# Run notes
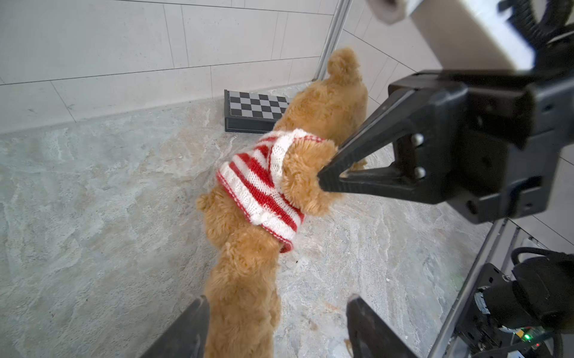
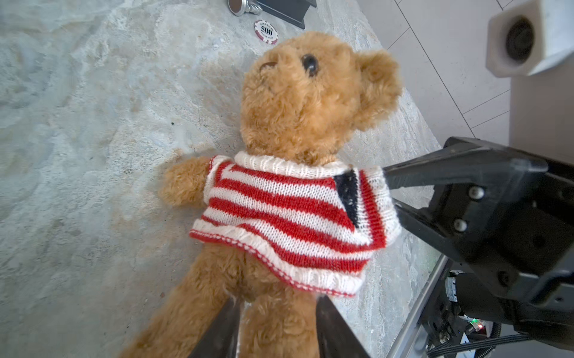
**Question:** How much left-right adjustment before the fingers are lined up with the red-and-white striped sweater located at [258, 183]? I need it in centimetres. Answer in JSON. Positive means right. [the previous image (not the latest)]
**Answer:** {"right_cm": -1.3}

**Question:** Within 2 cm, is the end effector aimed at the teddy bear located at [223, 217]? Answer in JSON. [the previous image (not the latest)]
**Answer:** {"result": false}

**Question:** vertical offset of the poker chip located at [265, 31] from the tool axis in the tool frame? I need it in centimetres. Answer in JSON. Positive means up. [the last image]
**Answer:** {"up_cm": 15.7}

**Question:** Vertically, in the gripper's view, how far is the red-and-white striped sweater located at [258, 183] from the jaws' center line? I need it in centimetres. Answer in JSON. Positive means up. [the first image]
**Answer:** {"up_cm": 2.2}

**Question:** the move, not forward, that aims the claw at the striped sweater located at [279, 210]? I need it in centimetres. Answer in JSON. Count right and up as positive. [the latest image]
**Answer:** {"right_cm": 0.3, "up_cm": 1.6}

